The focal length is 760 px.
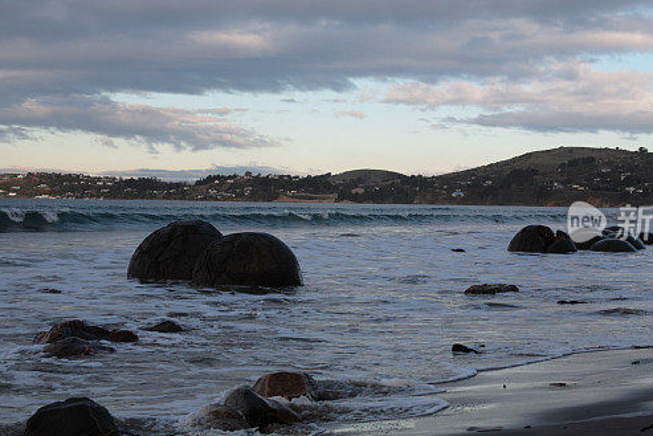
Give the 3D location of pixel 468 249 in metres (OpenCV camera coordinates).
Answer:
(4.97, 1.12, 26.57)

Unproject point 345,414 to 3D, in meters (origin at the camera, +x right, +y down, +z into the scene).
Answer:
(0.13, 1.34, 5.19)

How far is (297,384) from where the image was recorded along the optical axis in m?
5.43

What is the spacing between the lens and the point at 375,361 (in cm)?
715

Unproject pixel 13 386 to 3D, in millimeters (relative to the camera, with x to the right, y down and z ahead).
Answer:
(-2404, 1296, 5848)

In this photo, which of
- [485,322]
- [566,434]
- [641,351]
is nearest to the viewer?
[566,434]

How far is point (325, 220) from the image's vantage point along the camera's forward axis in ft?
189

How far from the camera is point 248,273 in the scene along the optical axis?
43.7ft

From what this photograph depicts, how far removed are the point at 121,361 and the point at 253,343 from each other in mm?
1517

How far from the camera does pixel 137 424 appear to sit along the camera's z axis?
4750 millimetres

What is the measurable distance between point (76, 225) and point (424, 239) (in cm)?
1702

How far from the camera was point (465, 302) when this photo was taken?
11699 mm

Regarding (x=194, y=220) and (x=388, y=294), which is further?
(x=194, y=220)

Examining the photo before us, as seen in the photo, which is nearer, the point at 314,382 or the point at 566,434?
the point at 566,434

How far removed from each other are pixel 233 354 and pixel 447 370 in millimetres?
2074

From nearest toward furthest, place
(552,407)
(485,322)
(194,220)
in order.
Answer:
(552,407)
(485,322)
(194,220)

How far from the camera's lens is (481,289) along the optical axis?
12806 mm

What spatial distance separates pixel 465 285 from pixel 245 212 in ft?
156

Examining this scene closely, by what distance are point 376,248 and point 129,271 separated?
13032mm

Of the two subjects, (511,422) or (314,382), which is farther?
(314,382)

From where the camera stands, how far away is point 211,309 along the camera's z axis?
34.1ft

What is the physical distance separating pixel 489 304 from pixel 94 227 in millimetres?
29698

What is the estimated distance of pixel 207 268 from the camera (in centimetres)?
1349
